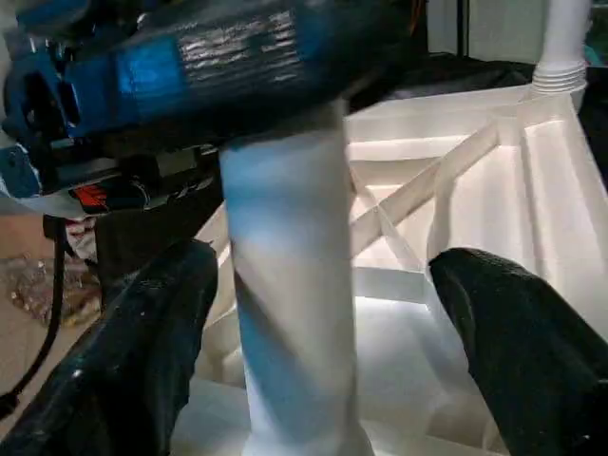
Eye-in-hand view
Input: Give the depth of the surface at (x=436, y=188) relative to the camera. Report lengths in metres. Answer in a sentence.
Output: I'd say 0.398 m.
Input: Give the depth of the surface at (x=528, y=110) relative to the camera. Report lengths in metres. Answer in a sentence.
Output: I'd say 0.434 m.
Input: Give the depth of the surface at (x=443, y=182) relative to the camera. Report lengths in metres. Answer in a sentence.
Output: I'd say 0.402 m.
